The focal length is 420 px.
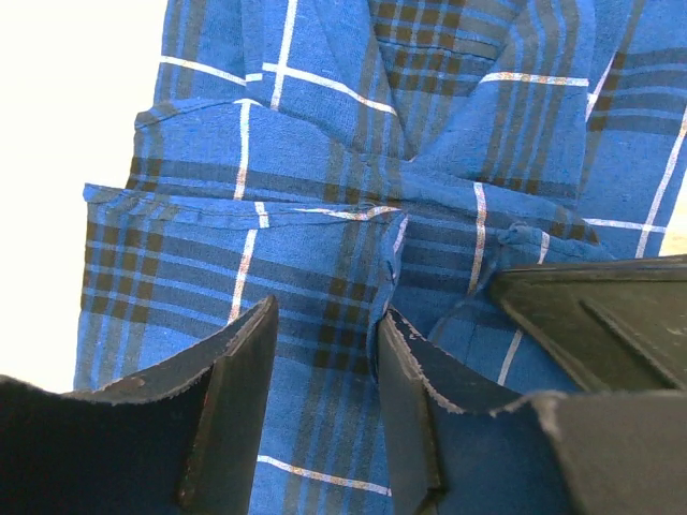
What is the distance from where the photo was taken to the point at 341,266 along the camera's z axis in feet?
0.574

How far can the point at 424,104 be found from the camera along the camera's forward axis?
0.197m

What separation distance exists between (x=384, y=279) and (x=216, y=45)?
12.7 cm

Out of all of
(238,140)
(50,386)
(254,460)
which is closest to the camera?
(254,460)

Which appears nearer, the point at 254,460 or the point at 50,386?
the point at 254,460

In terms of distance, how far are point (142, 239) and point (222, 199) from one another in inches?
1.50

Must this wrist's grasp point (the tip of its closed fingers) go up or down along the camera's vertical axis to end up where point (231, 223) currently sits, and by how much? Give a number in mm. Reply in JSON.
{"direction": "up", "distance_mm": 33}

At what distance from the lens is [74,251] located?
0.207m

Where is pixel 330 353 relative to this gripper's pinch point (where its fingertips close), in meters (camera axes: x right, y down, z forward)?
(0.001, 0.022, 0.028)

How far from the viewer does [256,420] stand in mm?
116

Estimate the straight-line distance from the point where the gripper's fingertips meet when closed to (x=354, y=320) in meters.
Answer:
0.031

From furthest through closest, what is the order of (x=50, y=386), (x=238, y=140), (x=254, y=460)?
(x=50, y=386) > (x=238, y=140) > (x=254, y=460)

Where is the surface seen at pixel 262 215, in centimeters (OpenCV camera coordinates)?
(-3.3, -1.9, 17.5)

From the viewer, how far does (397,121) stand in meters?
0.193

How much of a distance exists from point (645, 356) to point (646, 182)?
11.1 cm

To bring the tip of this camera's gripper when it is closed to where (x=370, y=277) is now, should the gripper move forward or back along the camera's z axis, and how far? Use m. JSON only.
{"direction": "forward", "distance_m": 0.026}

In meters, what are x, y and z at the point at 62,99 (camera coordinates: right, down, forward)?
(-0.135, -0.078, 0.201)

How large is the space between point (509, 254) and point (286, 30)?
133mm

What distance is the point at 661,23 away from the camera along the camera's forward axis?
194 mm

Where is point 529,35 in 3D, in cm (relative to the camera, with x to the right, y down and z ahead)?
(8.0, -9.5, 17.6)

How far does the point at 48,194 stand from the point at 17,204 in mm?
16

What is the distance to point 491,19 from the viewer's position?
0.612 ft

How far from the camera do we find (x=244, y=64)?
7.25 inches

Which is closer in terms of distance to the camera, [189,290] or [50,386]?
[189,290]

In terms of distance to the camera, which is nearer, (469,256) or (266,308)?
(266,308)

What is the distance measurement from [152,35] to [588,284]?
0.719ft

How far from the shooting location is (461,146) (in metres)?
0.183
